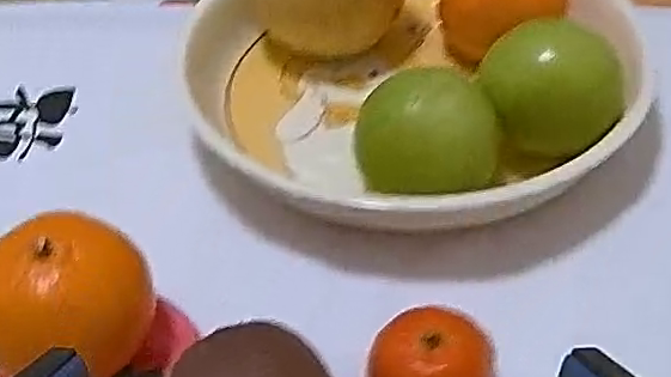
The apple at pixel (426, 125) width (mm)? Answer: 51
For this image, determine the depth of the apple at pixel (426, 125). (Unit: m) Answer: 0.30
